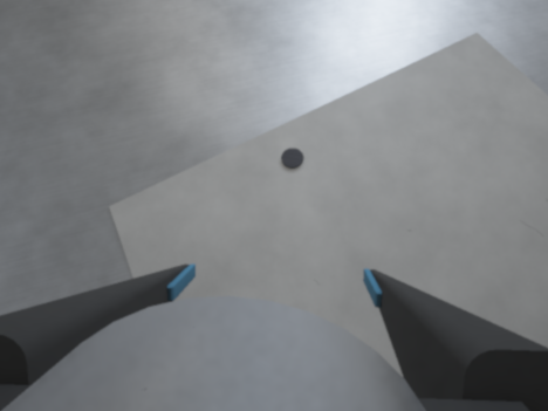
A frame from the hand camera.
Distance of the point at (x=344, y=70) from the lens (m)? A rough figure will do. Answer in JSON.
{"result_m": 0.28}
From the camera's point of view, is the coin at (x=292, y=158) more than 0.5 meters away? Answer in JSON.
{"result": false}
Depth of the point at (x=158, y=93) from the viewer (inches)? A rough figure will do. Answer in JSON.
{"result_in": 11}
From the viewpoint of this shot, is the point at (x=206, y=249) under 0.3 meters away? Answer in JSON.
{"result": true}
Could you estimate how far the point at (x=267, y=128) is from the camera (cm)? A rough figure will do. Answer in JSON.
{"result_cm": 27}
